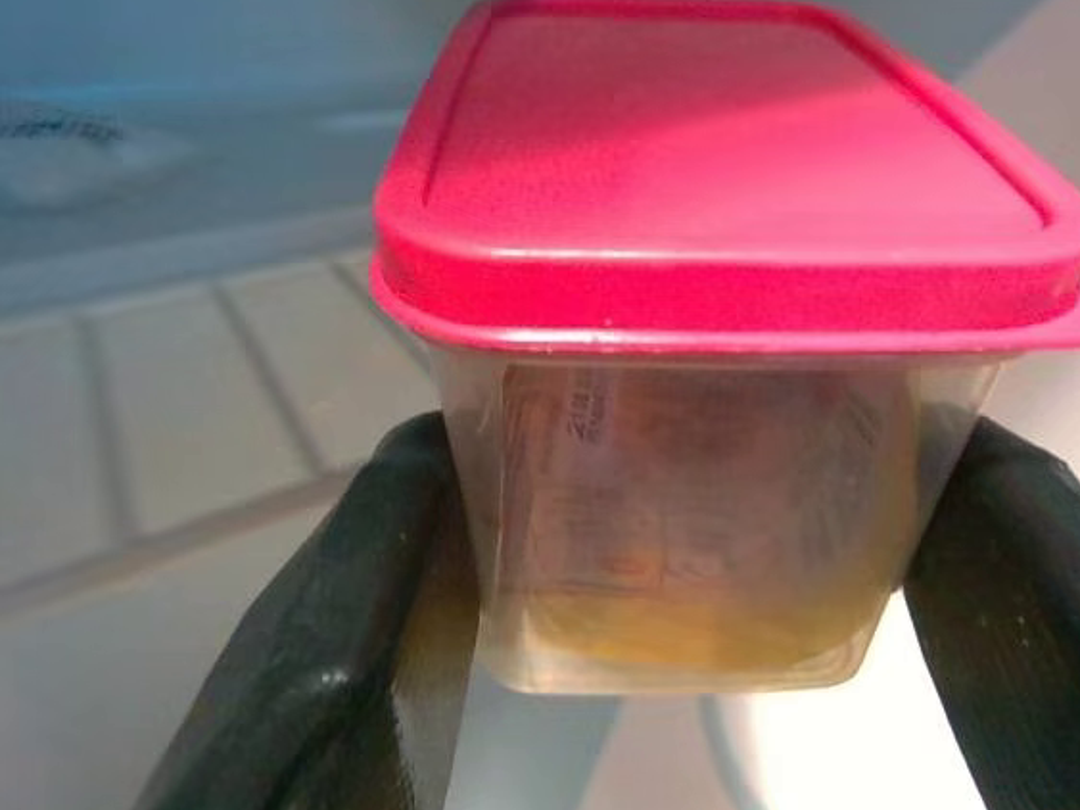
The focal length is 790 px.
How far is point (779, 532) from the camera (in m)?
0.086
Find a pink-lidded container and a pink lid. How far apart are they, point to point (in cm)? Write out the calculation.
Pink-lidded container: pixel (722, 267), depth: about 6.0 cm
Pink lid: pixel (624, 173), depth: about 7.4 cm
Offset across the image: about 1.3 cm
Depth offset = 7.4 - 6.0 = 1.4 cm
Total distance = sqrt(offset across the image^2 + depth offset^2) = sqrt(1.3^2 + 1.4^2) = 1.9 cm
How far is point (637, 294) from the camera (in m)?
0.060
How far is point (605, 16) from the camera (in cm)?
12.3
